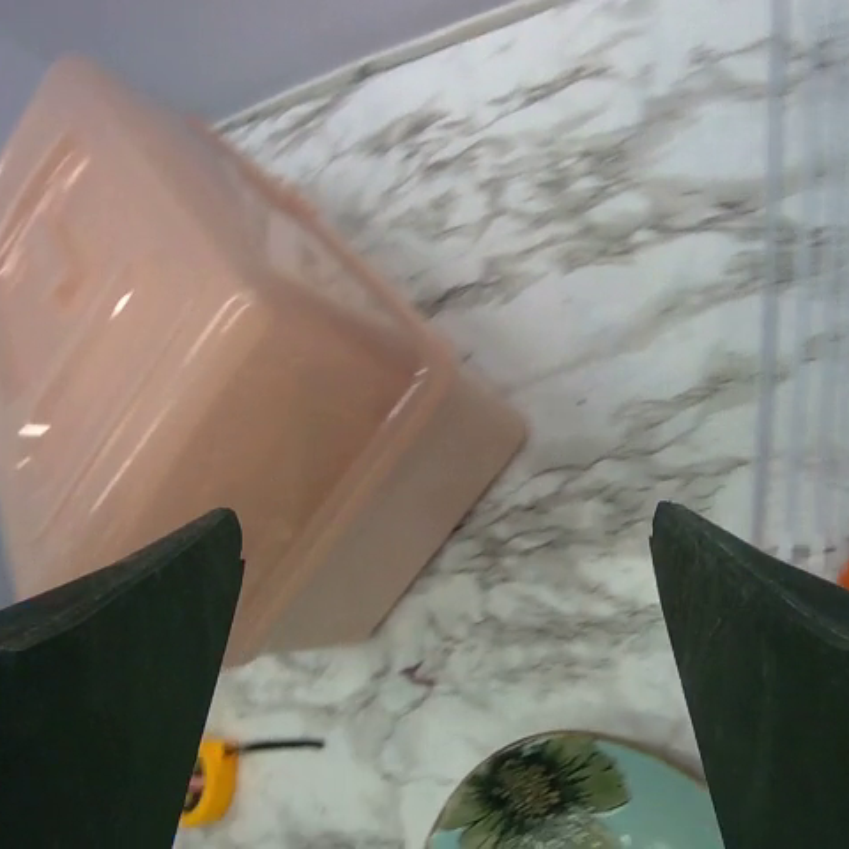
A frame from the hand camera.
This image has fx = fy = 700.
1. Would nudging the camera leftward bring the plate at (561, 787) closer to the middle of the view?
no
2. Pulling the yellow tape measure at (211, 787) toward the side edge of the photo it's farthest from: left or right?
right
3. In a left-to-right scan of the image, is the plate at (561, 787) met after or before the midpoint?
after
4. Suppose I mirror this picture across its vertical axis. Would the yellow tape measure at (211, 787) then appear on the right or left?
right
